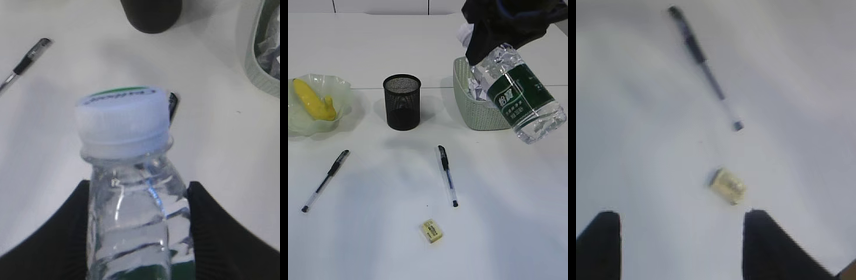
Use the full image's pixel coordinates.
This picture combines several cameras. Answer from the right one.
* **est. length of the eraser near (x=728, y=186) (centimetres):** 3.7
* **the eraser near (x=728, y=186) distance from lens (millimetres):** 424
